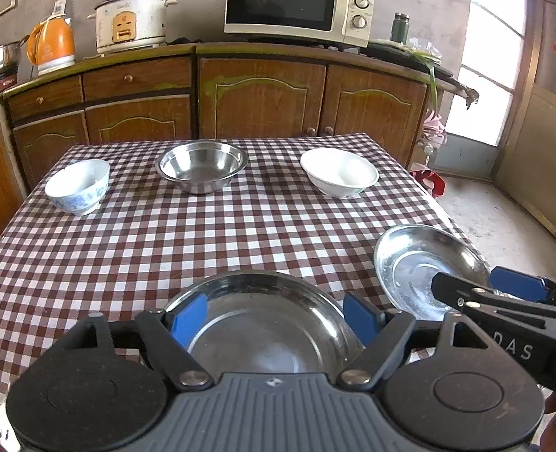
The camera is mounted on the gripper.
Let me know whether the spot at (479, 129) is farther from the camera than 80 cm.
yes
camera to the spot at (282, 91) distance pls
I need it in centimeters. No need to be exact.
Somewhere near 74 cm.
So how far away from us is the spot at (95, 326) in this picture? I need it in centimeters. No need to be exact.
I'd say 7 cm.
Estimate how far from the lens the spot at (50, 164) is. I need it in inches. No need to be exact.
Around 29 in.
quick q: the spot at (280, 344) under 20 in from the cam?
yes
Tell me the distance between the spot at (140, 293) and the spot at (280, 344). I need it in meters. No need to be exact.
Around 0.18 m, point to point.
